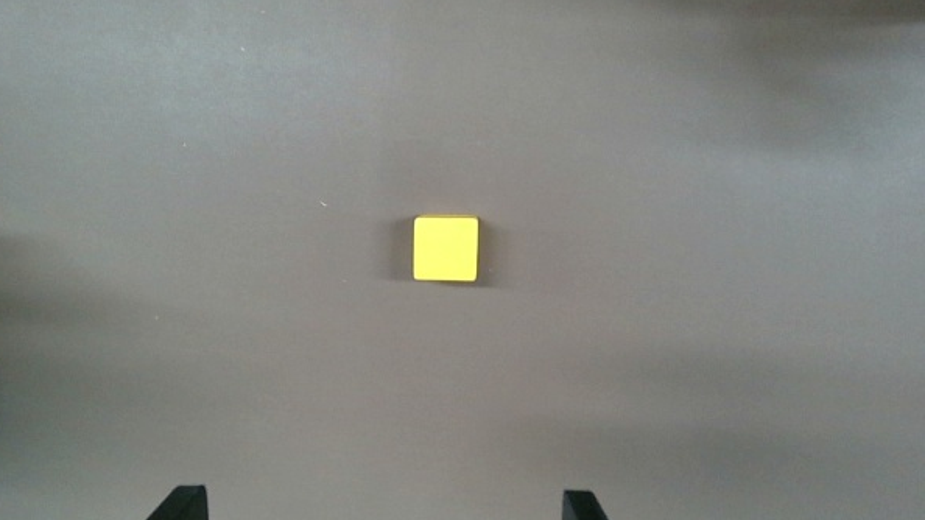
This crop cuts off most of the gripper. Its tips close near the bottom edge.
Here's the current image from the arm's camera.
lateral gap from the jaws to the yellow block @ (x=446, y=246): 2.6 cm right
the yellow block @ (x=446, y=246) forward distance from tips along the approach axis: 31.5 cm
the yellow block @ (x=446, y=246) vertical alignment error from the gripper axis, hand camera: 5.4 cm up
